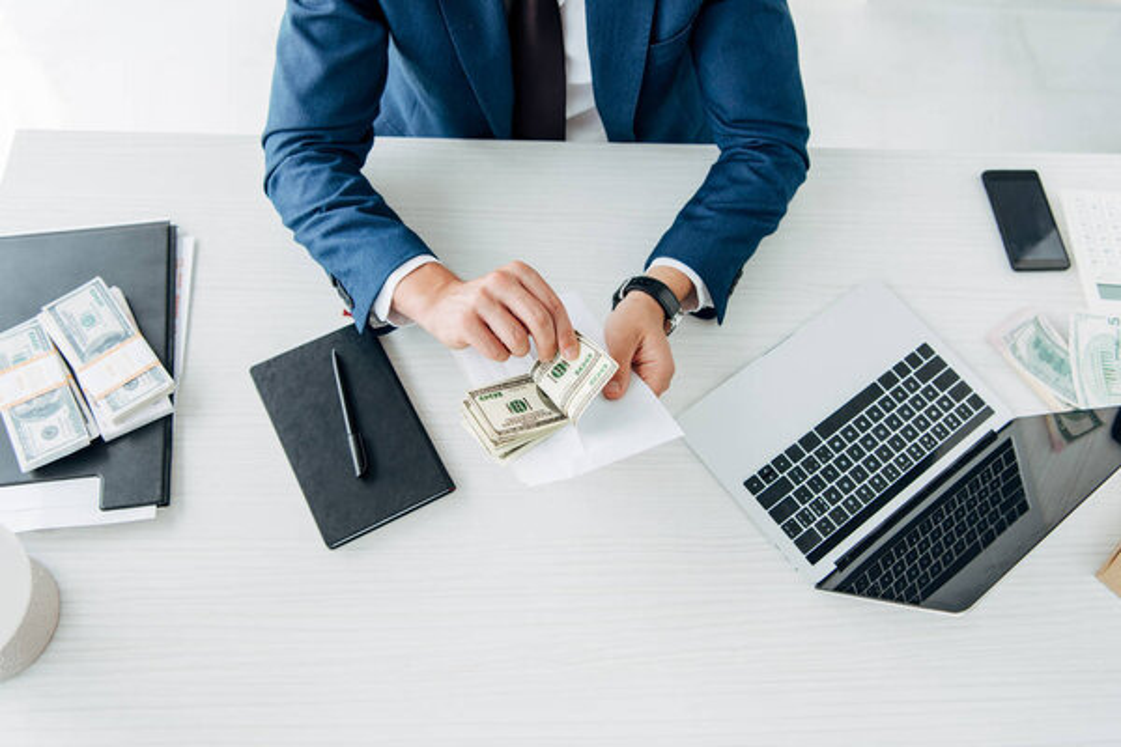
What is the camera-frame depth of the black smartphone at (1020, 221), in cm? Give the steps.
Opposite edges: (1008, 169), (1043, 272)
Physical span parallel to the image plane ~ 15.0 cm
Span in the image = sqrt((1043 - 1008)**2 + (272 - 169)**2) = 109 px
Focal length ~ 800 px
Depth = focal length * physical span / span in the image = 800 * 15.0 / 109 = 110.1 cm
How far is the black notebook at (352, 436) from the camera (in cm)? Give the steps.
Opposite edges: (307, 341), (392, 522)
Physical span parallel to the image plane ~ 23.3 cm
Span in the image = sqrt((392 - 307)**2 + (522 - 341)**2) = 200 px
Depth = focal length * physical span / span in the image = 800 * 23.3 / 200 = 93.2 cm
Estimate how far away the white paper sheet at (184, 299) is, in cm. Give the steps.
Opposite edges: (183, 235), (178, 382)
Physical span parallel to the image plane ~ 18.7 cm
Span in the image = sqrt((183 - 178)**2 + (382 - 235)**2) = 147 px
Depth = focal length * physical span / span in the image = 800 * 18.7 / 147 = 101.8 cm
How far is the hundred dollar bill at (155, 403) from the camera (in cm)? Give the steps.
Opposite edges: (121, 289), (106, 442)
Physical span parallel to the image plane ~ 17.5 cm
Span in the image = sqrt((121 - 106)**2 + (442 - 289)**2) = 154 px
Depth = focal length * physical span / span in the image = 800 * 17.5 / 154 = 90.9 cm
